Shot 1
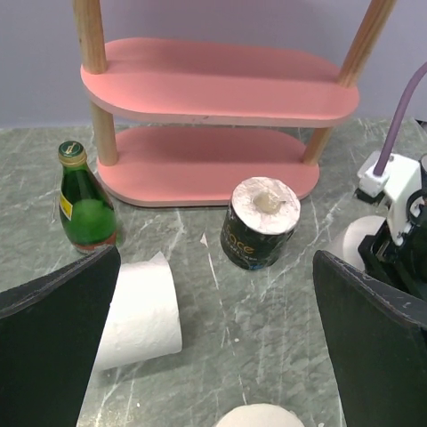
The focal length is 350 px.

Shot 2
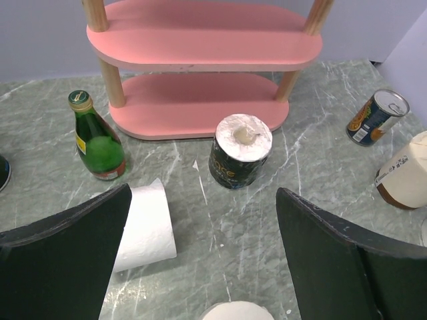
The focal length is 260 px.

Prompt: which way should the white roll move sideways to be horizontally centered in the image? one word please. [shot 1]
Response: right

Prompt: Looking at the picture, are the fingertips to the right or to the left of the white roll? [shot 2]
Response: right

